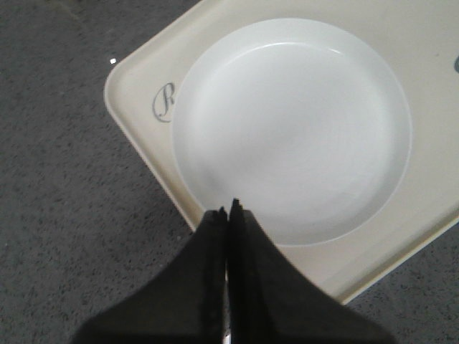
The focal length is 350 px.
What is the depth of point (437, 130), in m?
0.279
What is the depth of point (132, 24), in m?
0.338
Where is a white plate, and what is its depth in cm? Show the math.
Pixel: (292, 122)
Edge pixels: (185, 77), (400, 178)
Size in the image = sqrt((400 - 185)**2 + (178 - 77)**2) = 238 px
True size ~ 18.6 cm
Distance from the camera = focal length * true size / size in the image = 350 * 18.6 / 238 = 27.4 cm
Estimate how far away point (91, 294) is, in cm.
29.1
